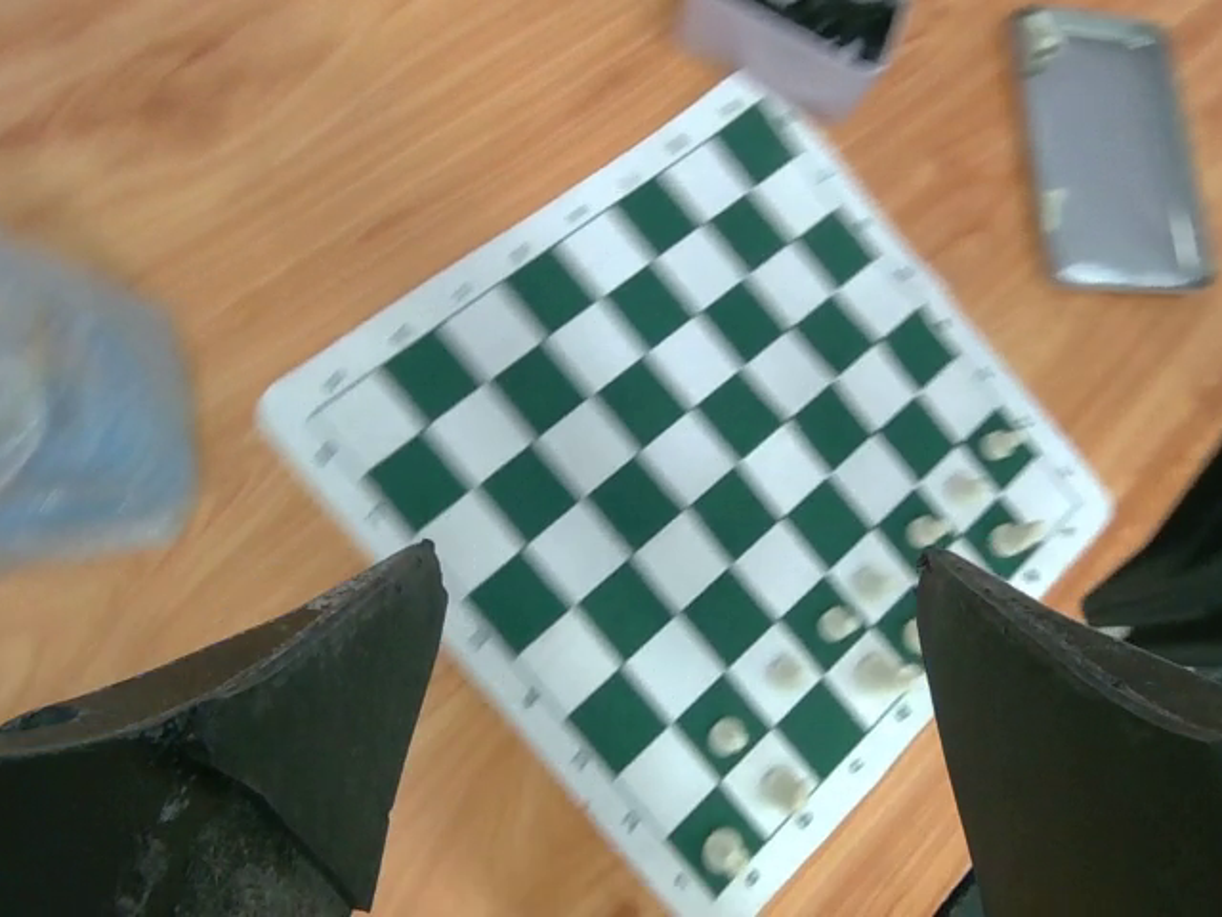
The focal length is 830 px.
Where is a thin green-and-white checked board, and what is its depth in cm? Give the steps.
Position in the image: (669, 409)
Edge pixels: (501, 237), (918, 732)
Size in the image = √((918 - 501)² + (732 - 237)²) = 647 px
Physical size ≈ 33.5 cm
Depth = focal length × physical size / size in the image = 830 × 33.5 / 647 = 43.0 cm
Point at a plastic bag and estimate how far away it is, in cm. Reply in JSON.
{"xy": [27, 440], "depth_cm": 26.7}
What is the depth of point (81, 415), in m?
0.288
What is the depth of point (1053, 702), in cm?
9.5
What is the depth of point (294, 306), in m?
0.391
